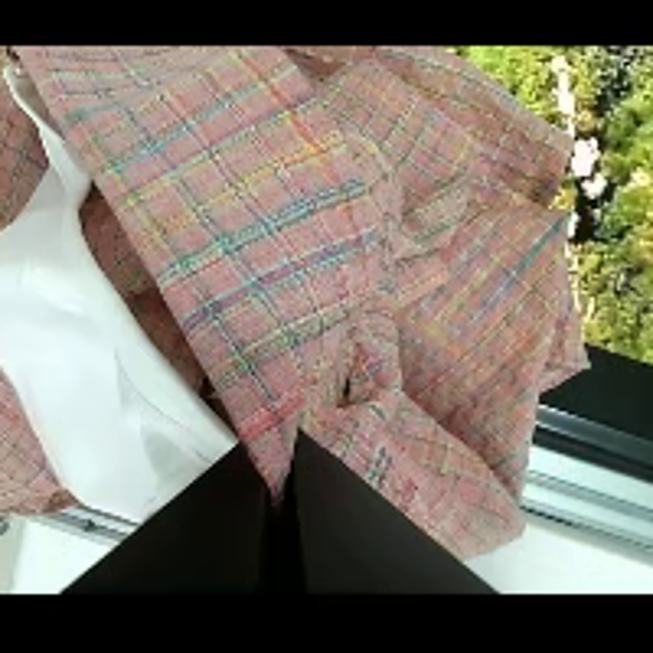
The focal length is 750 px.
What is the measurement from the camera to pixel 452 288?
35.8 cm

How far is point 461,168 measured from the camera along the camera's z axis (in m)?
0.35

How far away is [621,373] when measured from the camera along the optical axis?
0.41 metres

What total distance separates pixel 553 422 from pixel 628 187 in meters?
0.13

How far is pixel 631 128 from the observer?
0.38 metres

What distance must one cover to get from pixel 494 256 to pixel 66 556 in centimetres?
32.4

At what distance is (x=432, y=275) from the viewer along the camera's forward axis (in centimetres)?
35.6

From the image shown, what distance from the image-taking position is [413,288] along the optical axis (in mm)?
355

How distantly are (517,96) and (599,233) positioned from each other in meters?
0.08

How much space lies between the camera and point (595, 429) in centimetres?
42.1

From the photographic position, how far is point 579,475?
1.405ft

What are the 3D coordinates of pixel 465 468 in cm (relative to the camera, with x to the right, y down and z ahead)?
(6.8, 7.0, 36.9)

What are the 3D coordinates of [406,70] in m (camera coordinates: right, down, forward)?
(0.036, -0.116, 0.350)

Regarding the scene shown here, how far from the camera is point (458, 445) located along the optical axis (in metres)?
0.38

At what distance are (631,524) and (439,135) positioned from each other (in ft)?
0.81

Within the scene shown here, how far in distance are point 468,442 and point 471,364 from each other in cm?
4.7

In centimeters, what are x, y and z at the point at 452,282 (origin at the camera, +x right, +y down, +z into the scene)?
(5.9, -2.1, 35.8)

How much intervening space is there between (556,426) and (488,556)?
0.09m
